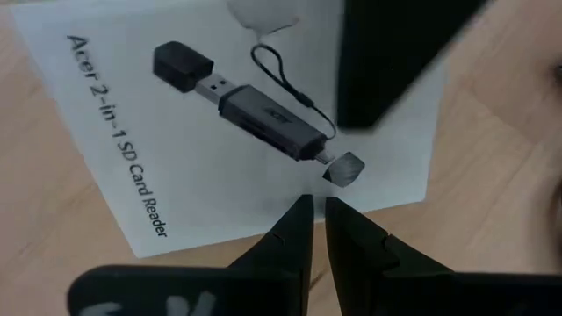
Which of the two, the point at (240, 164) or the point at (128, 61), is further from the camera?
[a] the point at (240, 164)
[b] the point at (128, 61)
[a]
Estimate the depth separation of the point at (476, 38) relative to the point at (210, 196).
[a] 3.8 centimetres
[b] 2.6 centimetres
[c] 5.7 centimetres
[b]
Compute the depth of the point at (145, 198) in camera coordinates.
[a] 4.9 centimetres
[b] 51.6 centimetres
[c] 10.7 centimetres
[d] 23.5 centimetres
[c]
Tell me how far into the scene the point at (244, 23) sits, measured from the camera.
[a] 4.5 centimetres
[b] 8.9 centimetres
[b]
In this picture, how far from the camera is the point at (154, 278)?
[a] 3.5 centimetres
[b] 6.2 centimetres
[a]
